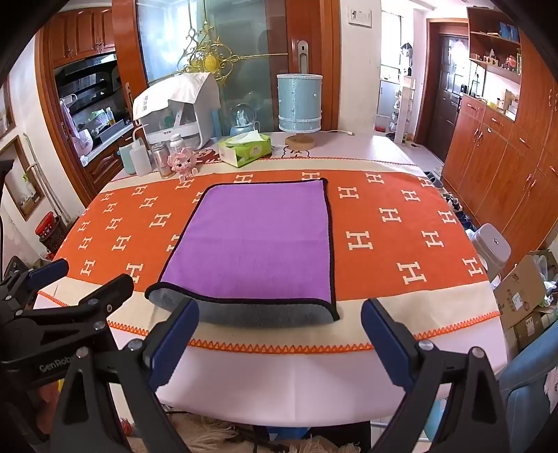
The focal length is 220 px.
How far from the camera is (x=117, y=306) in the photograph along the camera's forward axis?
0.353 ft

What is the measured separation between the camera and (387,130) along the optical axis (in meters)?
2.72

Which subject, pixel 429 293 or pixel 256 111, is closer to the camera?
pixel 429 293

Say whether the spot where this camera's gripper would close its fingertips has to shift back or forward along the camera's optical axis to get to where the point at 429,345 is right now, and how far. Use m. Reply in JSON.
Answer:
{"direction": "back", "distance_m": 0.063}

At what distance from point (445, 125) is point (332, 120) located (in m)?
2.58

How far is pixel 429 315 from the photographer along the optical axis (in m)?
0.26

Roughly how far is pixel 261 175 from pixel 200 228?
0.738ft

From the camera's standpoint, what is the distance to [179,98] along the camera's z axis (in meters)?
0.52

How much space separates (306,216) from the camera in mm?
416

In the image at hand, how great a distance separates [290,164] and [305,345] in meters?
0.47

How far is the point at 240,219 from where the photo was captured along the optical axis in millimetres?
421

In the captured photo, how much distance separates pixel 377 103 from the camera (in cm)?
65.6

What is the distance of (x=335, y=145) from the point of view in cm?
66.3

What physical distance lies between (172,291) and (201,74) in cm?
73.0

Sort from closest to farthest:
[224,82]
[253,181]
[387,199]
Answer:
[387,199], [253,181], [224,82]

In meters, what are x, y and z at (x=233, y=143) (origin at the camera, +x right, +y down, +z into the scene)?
(-0.129, -0.264, 0.538)

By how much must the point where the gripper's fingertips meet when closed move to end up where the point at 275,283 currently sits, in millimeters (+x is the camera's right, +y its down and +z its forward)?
(-8, 31, 192)

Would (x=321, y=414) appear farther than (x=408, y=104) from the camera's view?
No

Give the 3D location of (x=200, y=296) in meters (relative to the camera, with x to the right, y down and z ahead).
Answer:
(-0.120, 0.086, 0.298)

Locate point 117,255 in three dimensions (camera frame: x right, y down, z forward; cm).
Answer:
(-36.8, 3.7, 37.8)

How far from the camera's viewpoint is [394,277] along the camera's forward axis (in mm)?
315

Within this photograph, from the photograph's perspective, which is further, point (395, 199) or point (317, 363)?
point (395, 199)

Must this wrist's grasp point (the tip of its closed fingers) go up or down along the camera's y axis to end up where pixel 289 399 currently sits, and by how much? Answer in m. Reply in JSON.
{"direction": "down", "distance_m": 0.161}

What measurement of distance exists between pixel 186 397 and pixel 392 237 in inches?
17.27

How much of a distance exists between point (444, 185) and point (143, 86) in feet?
8.47

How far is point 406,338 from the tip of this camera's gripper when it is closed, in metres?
0.08

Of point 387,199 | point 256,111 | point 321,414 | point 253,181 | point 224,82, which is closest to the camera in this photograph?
point 321,414
